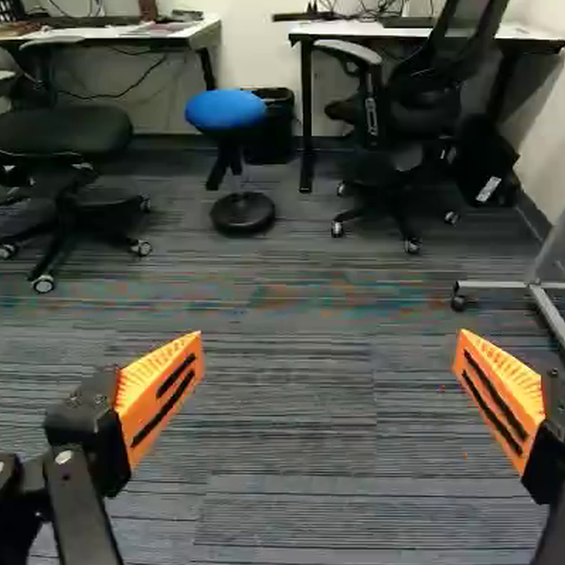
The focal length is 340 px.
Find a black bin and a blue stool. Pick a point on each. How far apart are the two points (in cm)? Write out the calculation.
Black bin: pixel (269, 143), depth ≈ 218.1 cm
Blue stool: pixel (228, 115), depth ≈ 127.4 cm
Difference across the image ≈ 21.8 cm
Depth difference = 218.1 − 127.4 = 90.7 cm
Straight-line distance = √(difference across the image² + depth difference²) = √(21.8² + 90.7²) = 93.3 cm
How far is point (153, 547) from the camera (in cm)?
77.0
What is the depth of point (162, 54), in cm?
206.7
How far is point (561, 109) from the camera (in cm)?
155.2
